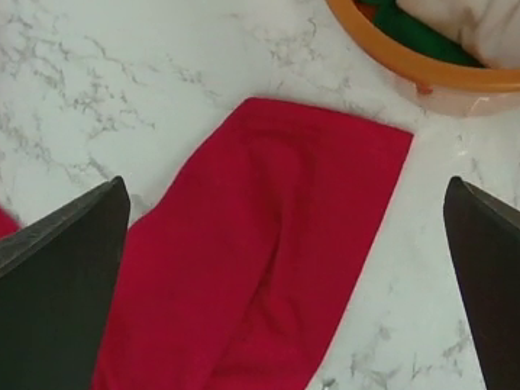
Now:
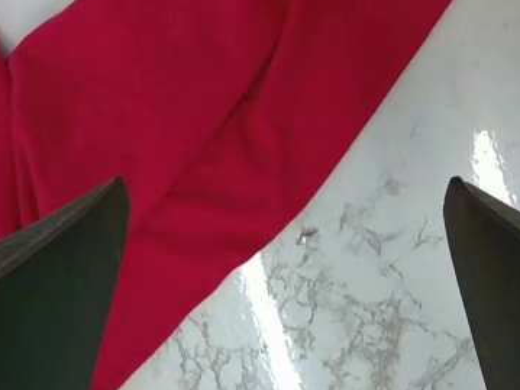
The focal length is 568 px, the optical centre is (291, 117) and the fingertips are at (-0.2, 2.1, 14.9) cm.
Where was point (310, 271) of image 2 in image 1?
out of view
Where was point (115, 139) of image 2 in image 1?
[166, 337]
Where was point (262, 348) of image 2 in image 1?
out of view
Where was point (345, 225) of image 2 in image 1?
[355, 371]
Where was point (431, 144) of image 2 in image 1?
[405, 294]
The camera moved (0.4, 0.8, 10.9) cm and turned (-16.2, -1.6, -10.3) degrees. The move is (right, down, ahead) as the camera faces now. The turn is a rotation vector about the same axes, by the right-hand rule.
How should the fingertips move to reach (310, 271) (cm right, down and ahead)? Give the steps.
In image 1: out of view, so can't triangulate
Depth by eye ≈ 28.9 cm
Right of the camera = (x − centre x) × depth / focal length = (310 − 291) × 28.9 / 568 = 1.0 cm
Down from the camera = (y − centre y) × depth / focal length = (271 − 117) × 28.9 / 568 = 7.8 cm
From the fingertips = (right, down, depth) − fingertips = (1.0, 7.8, 28.9) − (-0.2, 2.1, 14.9) = (1.2, 5.7, 14.0) cm
Between the fingers? no
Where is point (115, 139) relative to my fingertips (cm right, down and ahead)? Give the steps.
In image 1: (166, 337)
Lens distortion: small
Without the rotation = (166, 337) rotated by (16.2, 1.6, 10.3) degrees = (168, 144)
Shift in x = 168 − 115 = 53 px
Pixels from centre = 168 − 291 = -123 px
Depth = (focal length × move right − pixels from centre × move ahead) / shift = (568 × 0.4 − (-123) × 10.9) / 53 = (227.2 − (-1340.7)) / 53 = 1567.9 / 53 = 29.6 cm
Right of the camera = (x − centre x) × depth / focal length = (115 − 291) × 29.6 / 568 = -9.2 cm
Down from the camera = (y − centre y) × depth / focal length = (139 − 117) × 29.6 / 568 = 1.1 cm
From the fingertips = (right, down, depth) − fingertips = (-9.2, 1.1, 29.6) − (-0.2, 2.1, 14.9) = (-9.0, -1.0, 14.7) cm
Between the fingers? no
